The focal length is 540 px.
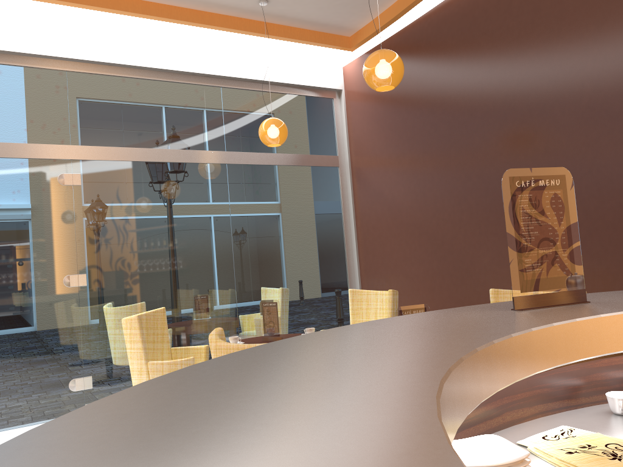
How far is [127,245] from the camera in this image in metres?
5.55

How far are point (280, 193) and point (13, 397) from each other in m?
3.45

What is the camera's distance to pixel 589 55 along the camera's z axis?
3.93 m

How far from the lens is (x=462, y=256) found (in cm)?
533

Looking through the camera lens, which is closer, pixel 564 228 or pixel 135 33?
pixel 564 228

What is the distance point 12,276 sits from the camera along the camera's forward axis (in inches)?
197

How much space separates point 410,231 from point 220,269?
216 cm

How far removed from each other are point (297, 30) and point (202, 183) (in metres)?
2.07

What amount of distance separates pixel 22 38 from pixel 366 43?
371cm

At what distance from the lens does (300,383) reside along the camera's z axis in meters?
0.83

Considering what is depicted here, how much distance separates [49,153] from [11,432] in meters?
2.59

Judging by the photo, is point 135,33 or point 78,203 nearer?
point 78,203

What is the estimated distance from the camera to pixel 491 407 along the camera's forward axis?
136 cm

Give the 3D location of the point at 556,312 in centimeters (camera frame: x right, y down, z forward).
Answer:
(65, 21, 143)

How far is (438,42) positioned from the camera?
5.49 m

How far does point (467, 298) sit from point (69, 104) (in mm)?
4399

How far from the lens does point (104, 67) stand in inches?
220

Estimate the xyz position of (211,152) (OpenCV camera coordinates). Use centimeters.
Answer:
(-113, -91, 609)

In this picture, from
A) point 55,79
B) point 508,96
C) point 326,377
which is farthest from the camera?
point 55,79

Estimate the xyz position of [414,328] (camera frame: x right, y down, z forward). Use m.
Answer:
(0.26, 0.24, 1.35)

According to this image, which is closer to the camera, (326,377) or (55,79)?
(326,377)

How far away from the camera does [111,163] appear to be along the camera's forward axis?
5541mm

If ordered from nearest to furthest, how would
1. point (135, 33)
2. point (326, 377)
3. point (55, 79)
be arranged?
point (326, 377), point (55, 79), point (135, 33)
